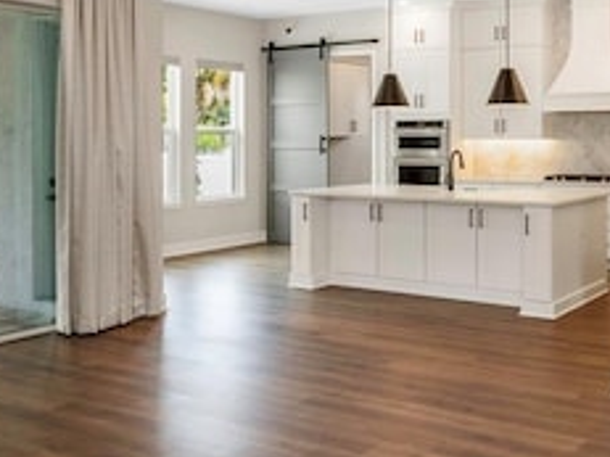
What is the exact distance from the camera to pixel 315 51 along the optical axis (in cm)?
1012

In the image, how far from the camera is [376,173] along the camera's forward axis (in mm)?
9938

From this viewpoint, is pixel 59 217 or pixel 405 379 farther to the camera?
pixel 59 217

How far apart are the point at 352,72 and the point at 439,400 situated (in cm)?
617

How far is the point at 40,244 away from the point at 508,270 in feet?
10.9

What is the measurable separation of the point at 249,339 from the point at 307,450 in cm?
200

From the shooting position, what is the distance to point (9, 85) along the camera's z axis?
5780 mm

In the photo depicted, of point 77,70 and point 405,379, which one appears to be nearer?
point 405,379

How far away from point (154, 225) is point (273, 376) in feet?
6.58

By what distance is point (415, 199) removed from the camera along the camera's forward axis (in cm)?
708

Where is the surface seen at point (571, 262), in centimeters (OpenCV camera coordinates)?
(201, 24, 676)

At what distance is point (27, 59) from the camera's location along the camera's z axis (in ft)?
19.2

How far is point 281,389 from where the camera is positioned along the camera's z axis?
15.5 feet

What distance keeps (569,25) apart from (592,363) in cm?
486

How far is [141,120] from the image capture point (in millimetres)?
6432

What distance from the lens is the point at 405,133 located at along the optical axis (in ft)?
32.0

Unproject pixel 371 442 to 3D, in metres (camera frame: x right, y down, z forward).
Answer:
(0.28, 0.88, 3.93)

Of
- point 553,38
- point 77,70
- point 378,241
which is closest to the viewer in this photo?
point 77,70

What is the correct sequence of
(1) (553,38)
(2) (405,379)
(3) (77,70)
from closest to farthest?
(2) (405,379) → (3) (77,70) → (1) (553,38)

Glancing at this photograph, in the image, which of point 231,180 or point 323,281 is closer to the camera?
point 323,281

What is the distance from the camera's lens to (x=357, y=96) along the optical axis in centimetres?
1011

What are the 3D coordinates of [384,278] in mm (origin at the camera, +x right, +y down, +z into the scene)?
(650, 384, 7394)

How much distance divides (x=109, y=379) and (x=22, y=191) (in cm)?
165
